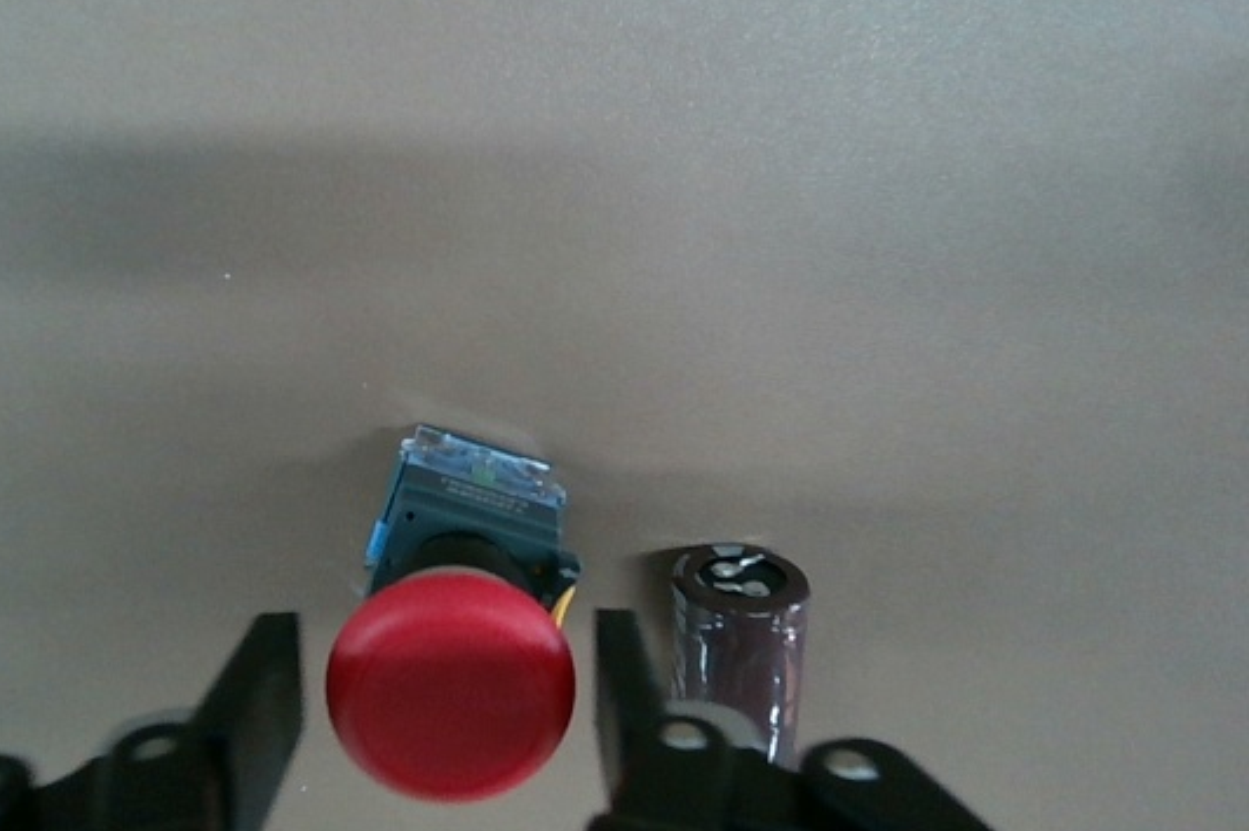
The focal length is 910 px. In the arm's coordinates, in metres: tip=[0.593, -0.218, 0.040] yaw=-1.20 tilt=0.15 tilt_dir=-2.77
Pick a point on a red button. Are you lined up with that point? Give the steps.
Red button: pixel (454, 674)
Where the gripper would land: (447, 659)
Offset right in the image ≈ 0.003 m
Offset up in the image ≈ 0.015 m
Image right, in the arm's axes = (cos(yaw), sin(yaw)) = (cos(-1.20), sin(-1.20)) = (0.362, -0.932)
Image up, in the arm's axes = (-sin(yaw), cos(yaw)) = (0.932, 0.362)
Move = offset right × image right + offset up × image up = 0.003 × (0.362, -0.932) + 0.015 × (0.932, 0.362) = (0.015, 0.003) m
Goal = tip + move = (0.593, -0.218) + (0.015, 0.003) = (0.608, -0.215) m
Length of the move = √(0.015² + 0.003²) = 0.015 m
Lined up (within 0.02 m)? 0.015 < 0.02, so yes
